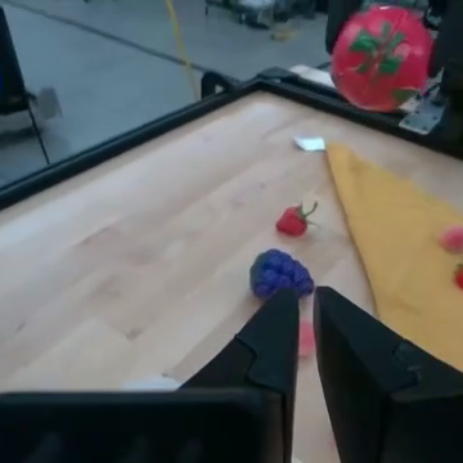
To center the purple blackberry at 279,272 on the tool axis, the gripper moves 2 mm to the left and 106 mm down.
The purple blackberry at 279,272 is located 270 mm from the end effector's fingertips.
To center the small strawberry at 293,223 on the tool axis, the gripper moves 16 mm to the right and 94 mm down.
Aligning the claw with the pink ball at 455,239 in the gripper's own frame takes 198 mm to the right and 109 mm down.
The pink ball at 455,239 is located 409 mm from the end effector's fingertips.
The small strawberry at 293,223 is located 366 mm from the end effector's fingertips.
